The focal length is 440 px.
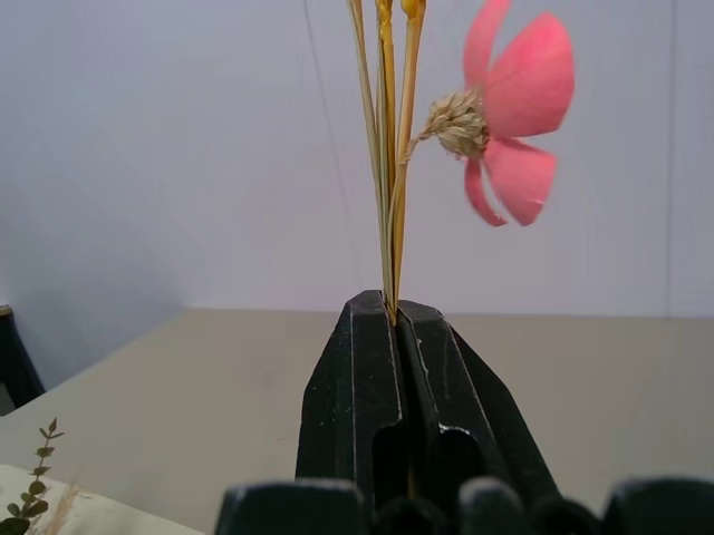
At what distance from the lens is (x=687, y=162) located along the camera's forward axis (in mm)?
439

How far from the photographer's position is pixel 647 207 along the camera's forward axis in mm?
470

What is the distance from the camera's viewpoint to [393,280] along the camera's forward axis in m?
0.084

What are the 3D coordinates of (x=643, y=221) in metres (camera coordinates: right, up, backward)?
(0.319, 0.051, -0.477)

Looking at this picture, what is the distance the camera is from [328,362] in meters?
0.070

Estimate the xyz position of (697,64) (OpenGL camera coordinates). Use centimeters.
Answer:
(32.3, 19.0, -40.8)

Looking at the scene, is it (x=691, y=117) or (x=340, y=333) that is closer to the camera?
(x=340, y=333)

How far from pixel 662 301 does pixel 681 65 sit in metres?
0.253

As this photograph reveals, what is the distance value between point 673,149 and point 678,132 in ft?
0.057

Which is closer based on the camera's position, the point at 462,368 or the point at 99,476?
the point at 462,368

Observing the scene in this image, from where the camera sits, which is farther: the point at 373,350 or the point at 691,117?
the point at 691,117

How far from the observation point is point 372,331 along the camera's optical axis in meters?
0.073

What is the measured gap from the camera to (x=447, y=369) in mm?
67

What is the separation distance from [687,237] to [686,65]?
17.6 cm

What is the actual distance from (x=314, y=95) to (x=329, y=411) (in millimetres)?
588

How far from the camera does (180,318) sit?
868 millimetres

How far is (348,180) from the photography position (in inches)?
24.22
